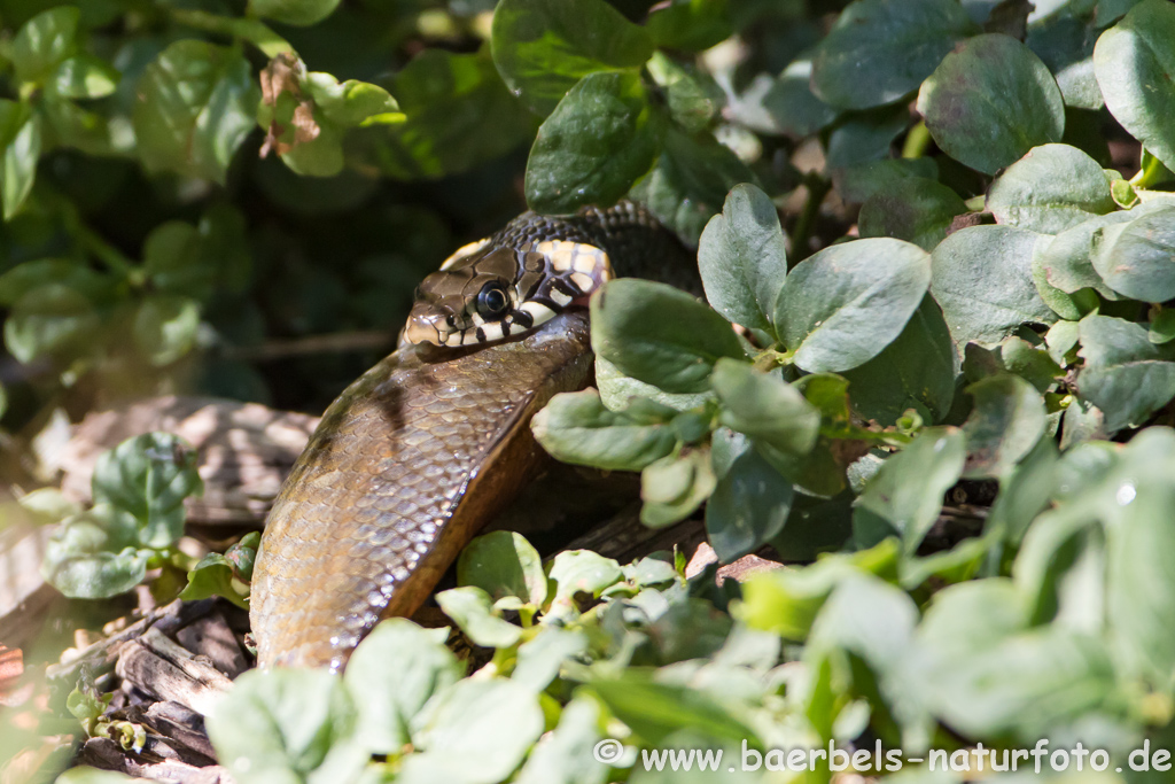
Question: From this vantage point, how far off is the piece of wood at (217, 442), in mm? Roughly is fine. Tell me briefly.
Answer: 204 mm from the camera.

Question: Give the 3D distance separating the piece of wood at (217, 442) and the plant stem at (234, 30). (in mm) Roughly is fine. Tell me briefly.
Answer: Straight line: 64 mm.

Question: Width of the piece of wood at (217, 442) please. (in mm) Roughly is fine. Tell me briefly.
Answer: 20 mm wide.

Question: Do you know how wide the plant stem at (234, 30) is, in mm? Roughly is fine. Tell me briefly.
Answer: roughly 3 mm

